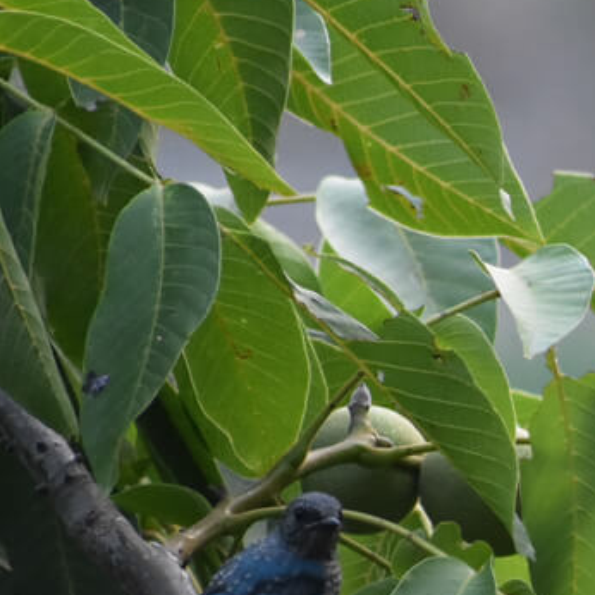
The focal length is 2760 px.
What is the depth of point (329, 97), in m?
1.06
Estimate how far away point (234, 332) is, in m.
1.03
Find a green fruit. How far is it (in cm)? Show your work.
Location: (370, 477)
Edges: (346, 411), (391, 521)
Size in pixels = √((391 - 346)² + (521 - 411)²) = 119 px
Actual size ≈ 5.0 cm
Depth = focal length × actual size / size in pixels = 2760 × 5.0 / 119 = 116.0 cm
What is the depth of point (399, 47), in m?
1.04
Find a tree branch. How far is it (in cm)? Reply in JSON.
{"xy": [7, 415], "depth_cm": 99.5}
